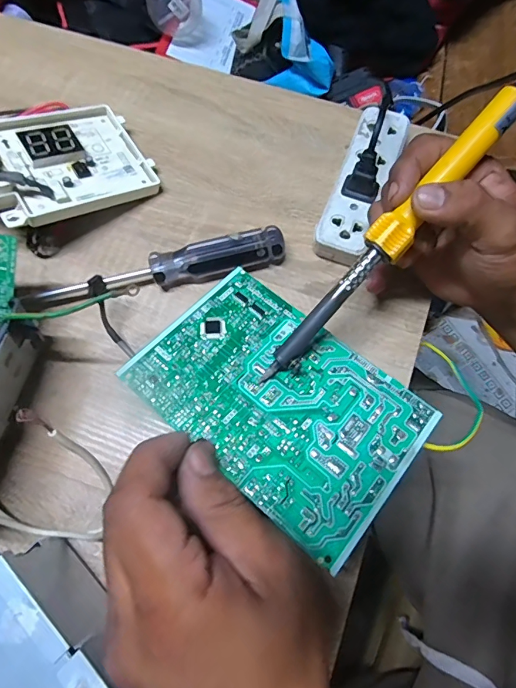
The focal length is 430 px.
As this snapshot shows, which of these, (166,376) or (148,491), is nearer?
(148,491)

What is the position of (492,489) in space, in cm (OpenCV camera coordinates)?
(21.9, 13.4, 39.4)

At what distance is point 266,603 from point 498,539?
31.4 cm

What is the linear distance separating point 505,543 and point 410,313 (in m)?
0.23

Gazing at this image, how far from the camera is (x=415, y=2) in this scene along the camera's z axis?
2.231 ft

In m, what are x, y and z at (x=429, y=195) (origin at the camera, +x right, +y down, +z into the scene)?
(0.096, -0.083, 0.232)

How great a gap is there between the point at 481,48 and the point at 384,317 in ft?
2.26

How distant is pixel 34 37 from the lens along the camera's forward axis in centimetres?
43.3

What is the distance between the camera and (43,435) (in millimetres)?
311

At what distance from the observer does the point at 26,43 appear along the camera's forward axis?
16.91 inches

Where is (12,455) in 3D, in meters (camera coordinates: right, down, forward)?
(-0.167, 0.076, 0.305)

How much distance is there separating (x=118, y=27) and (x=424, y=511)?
37.61 inches

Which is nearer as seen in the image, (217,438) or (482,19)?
(217,438)

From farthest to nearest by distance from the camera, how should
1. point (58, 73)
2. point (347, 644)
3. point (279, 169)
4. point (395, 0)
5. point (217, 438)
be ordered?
point (395, 0) → point (347, 644) → point (58, 73) → point (279, 169) → point (217, 438)

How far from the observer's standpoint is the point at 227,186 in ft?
1.21

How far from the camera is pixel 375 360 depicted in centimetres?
31.9

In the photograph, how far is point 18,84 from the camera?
412 millimetres

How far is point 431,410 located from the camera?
0.880 feet

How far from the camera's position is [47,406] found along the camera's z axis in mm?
318

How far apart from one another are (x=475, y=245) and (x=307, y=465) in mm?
164

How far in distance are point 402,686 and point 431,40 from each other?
937 millimetres

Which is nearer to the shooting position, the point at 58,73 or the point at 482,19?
the point at 58,73

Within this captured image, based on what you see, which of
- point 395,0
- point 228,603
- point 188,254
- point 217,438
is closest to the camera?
point 228,603
